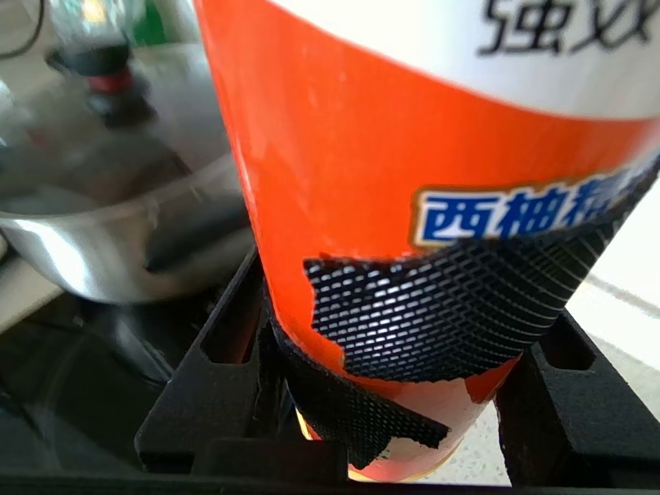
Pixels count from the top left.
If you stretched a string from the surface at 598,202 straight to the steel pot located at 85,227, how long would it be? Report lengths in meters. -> around 0.318 meters
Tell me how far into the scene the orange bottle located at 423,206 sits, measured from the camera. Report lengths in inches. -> around 2.0 inches
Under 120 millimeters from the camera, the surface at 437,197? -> yes
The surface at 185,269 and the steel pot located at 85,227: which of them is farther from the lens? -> the surface at 185,269
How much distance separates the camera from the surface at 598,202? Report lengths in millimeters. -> around 53 millimeters
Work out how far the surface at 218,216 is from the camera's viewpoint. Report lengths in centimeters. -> around 32.1 centimeters
